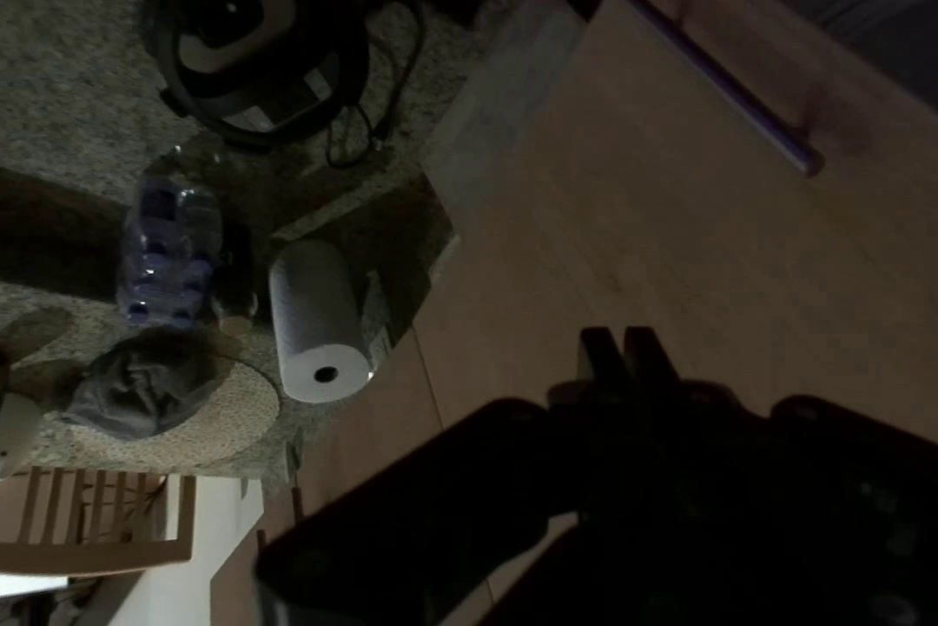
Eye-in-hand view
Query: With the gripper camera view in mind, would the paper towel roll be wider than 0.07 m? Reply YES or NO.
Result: YES
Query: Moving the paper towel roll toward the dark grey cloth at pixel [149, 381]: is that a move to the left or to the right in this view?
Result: left
